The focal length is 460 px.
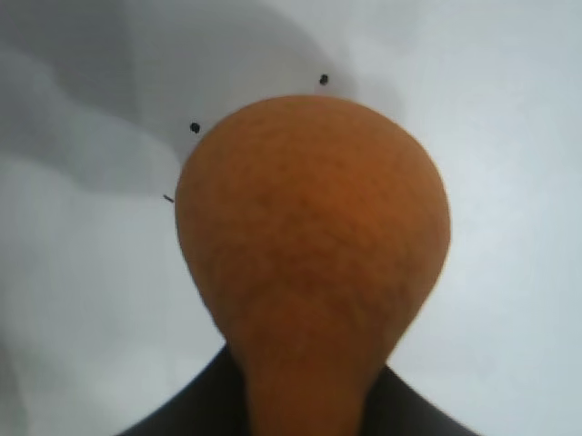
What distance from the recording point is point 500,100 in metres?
0.23

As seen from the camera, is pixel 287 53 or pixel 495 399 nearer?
pixel 287 53

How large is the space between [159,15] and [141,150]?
2.67 inches

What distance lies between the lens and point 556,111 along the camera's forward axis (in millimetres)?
232

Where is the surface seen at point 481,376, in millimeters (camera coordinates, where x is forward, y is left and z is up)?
(276, -110, -99)

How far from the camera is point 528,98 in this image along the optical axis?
0.23m

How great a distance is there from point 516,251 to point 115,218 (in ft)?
0.72

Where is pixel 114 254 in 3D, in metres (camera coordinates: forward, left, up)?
(0.267, 0.102, -0.027)

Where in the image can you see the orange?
[314,236]

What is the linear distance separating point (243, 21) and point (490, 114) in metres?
0.13

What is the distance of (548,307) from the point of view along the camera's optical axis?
26.2 centimetres

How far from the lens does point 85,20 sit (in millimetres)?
230

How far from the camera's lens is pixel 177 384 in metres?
0.29

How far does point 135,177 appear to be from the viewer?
0.830 ft

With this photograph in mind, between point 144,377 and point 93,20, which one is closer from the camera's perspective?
point 93,20

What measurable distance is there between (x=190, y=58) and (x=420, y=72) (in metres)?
0.11

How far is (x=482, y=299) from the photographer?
263 mm
